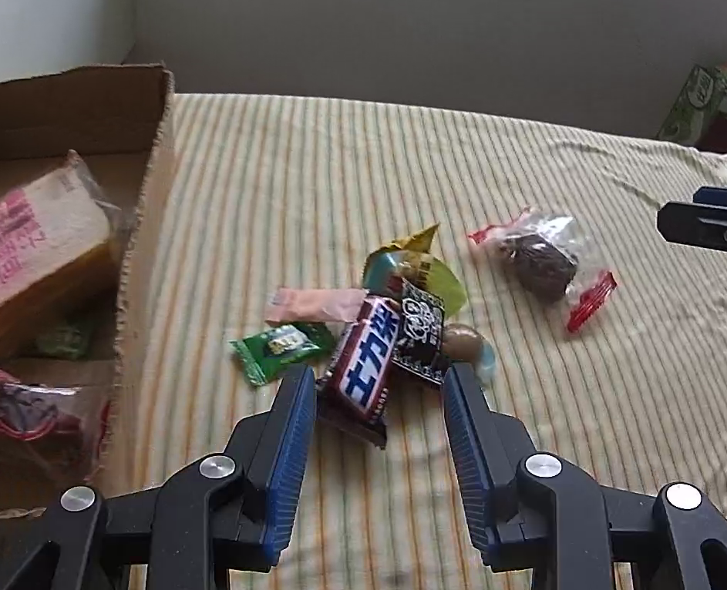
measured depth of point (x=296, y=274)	0.249 meters
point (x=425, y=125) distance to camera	0.355 meters
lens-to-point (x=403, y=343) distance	0.203 meters
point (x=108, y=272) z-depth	0.201 meters
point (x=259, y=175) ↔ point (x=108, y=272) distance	0.124 meters
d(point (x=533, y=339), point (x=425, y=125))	0.197 meters
